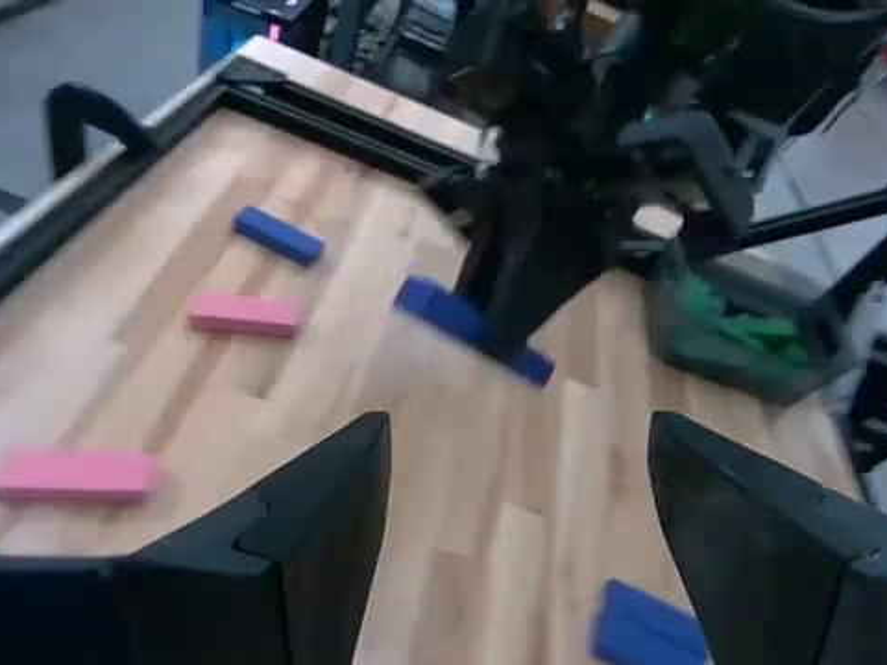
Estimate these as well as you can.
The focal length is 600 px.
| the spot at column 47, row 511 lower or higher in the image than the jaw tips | lower |
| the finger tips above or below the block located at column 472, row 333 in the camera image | below |
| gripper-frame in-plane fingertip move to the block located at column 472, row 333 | left: 1.0 cm; down: 2.7 cm |
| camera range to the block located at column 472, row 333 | 24.7 cm |
